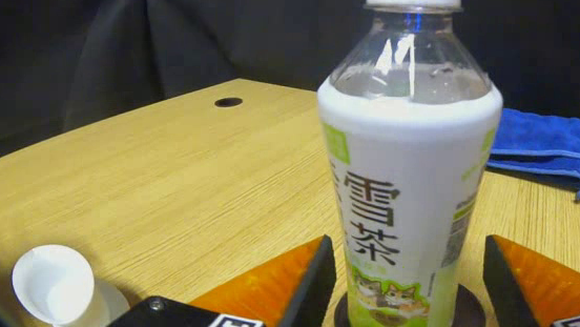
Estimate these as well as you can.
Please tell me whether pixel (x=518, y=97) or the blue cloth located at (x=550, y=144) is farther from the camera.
Pixel (x=518, y=97).

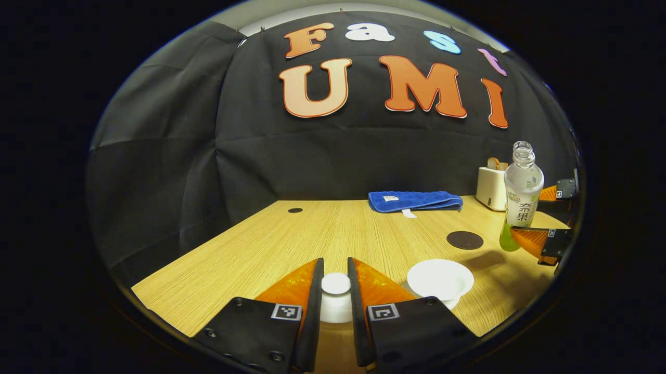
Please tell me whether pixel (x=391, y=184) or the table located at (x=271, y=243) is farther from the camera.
Pixel (x=391, y=184).

